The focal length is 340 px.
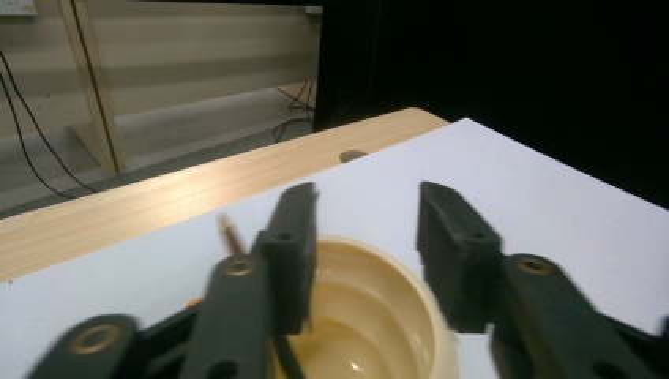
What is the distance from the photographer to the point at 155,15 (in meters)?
1.16

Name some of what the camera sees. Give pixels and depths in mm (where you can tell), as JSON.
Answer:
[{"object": "cup", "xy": [379, 315], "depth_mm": 162}, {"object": "thin wooden stick", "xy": [229, 236]}]

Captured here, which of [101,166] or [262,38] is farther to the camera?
[262,38]

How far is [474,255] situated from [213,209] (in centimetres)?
30.3

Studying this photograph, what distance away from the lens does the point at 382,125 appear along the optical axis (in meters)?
0.56

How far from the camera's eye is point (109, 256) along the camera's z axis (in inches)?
9.72

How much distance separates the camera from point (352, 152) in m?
0.47

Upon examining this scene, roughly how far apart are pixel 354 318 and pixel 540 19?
0.98 meters

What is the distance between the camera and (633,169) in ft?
2.59

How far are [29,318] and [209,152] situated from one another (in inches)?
59.06

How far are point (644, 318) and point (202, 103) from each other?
1.63 meters

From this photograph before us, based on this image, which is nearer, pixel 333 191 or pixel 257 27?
pixel 333 191

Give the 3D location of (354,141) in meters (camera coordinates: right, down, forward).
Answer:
(0.028, -0.070, 0.498)

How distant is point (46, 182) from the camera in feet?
3.91

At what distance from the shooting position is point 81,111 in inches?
44.80

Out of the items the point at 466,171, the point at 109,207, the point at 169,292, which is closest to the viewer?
the point at 169,292

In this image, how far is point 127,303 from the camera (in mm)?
220

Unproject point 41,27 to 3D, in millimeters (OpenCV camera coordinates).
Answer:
(-830, -459, 964)
